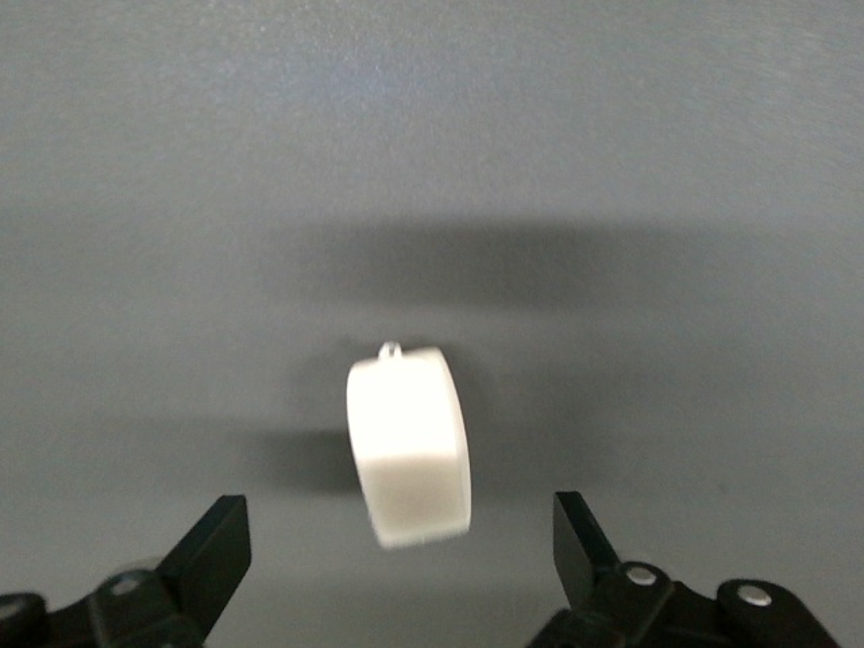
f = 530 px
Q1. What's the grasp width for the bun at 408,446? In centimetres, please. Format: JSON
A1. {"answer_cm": 3.7}

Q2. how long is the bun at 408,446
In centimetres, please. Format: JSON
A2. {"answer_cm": 6.9}

